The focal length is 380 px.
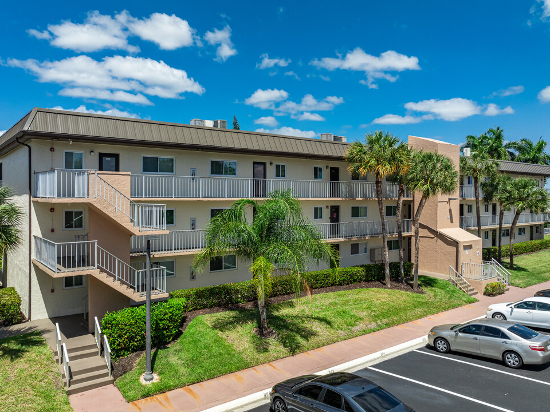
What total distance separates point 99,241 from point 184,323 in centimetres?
464

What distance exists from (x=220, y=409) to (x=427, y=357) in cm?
820

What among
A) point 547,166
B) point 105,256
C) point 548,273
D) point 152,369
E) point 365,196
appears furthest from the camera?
point 547,166

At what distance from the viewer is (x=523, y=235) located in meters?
40.4

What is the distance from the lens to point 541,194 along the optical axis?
30.2 metres

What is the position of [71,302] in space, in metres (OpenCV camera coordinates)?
(-8.83, 4.19, 16.59)

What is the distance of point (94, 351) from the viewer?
1284 centimetres

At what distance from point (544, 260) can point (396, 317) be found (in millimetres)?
23884

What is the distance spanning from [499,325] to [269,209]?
369 inches

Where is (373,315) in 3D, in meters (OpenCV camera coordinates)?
(4.75, 5.27, 18.42)

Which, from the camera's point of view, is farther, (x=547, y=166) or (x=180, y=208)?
(x=547, y=166)

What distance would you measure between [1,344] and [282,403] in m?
10.2

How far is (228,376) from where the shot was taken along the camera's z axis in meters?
12.6

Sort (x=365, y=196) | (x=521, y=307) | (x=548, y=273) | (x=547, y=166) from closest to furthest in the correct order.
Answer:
(x=521, y=307)
(x=365, y=196)
(x=548, y=273)
(x=547, y=166)

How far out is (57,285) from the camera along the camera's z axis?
1628cm

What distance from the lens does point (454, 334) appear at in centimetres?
1454

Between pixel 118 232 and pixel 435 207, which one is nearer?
pixel 118 232

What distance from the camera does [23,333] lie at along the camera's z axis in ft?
47.2

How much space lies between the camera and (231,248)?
14.0 meters

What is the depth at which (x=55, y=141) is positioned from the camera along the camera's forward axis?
15731 millimetres

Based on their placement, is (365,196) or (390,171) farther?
(365,196)

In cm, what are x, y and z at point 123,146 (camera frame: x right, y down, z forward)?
(-686, -271, 1730)

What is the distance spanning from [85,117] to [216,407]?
1271 centimetres
